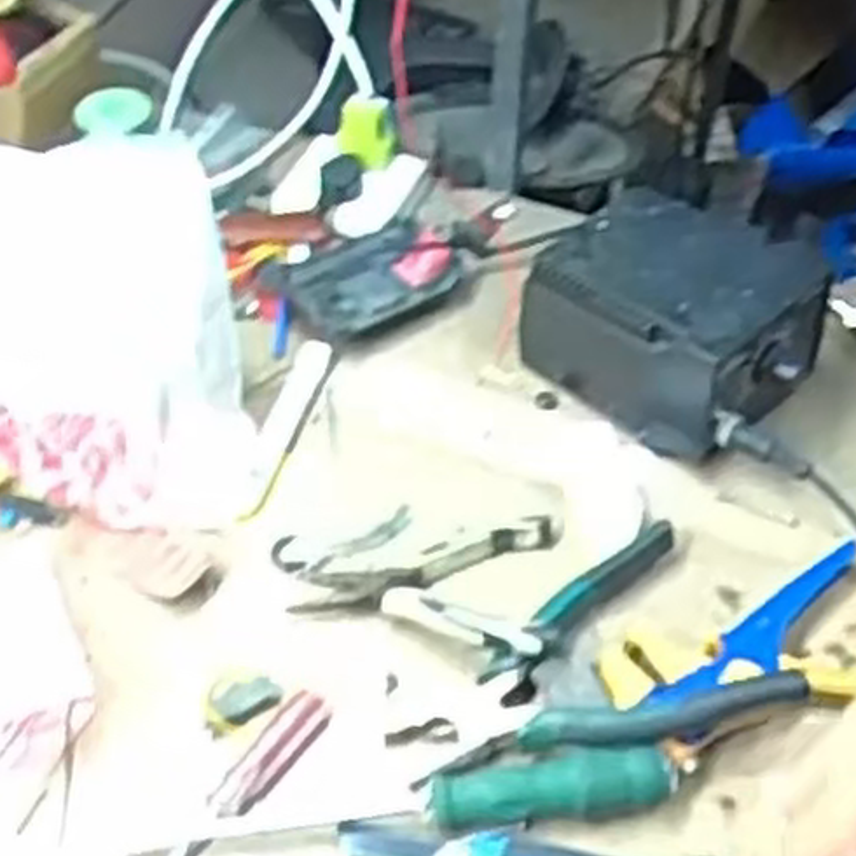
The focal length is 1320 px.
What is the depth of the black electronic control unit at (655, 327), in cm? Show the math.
Endpoints: (529, 268), (810, 374)
Real size ≈ 17.9 cm
Size in pixels = √((810 − 529)² + (374 − 268)²) = 300 px
Depth = focal length × real size ÷ size in pixels = 1320 × 17.9 ÷ 300 = 78.8 cm
